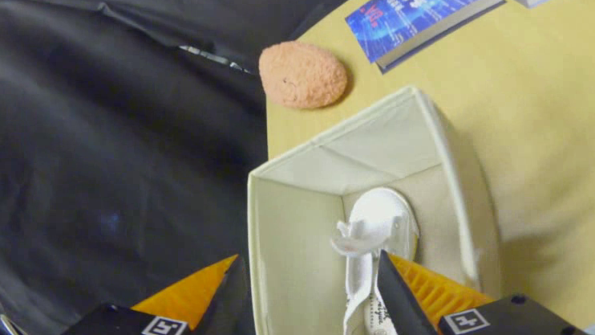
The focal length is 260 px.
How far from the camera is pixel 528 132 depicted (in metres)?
0.208

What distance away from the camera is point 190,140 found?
0.625 m

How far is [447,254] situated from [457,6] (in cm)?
38.7

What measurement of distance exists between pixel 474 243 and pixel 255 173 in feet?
0.739

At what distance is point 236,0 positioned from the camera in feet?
1.849

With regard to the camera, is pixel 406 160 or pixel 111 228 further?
pixel 111 228

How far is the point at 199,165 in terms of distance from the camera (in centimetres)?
61.7

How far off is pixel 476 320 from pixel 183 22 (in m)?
0.854

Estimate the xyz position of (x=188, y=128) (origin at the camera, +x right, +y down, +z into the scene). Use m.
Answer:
(-0.283, -0.114, 0.632)

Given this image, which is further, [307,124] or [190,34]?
[190,34]

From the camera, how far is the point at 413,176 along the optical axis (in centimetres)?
29.7

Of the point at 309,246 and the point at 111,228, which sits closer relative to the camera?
the point at 309,246

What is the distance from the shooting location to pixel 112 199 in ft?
1.447

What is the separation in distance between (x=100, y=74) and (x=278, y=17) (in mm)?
521

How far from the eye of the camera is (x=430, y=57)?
1.067ft

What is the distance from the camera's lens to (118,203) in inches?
17.61

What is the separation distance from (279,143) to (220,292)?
1.581ft

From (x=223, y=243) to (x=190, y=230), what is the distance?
0.086 m

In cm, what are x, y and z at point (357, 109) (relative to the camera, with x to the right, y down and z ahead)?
(9.8, -11.0, 41.7)

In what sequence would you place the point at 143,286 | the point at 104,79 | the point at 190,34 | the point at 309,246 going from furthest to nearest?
the point at 190,34, the point at 104,79, the point at 143,286, the point at 309,246

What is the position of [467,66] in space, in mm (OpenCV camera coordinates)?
(228, -158, 278)

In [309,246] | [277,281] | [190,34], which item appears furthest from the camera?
[190,34]

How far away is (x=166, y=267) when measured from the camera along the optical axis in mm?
467
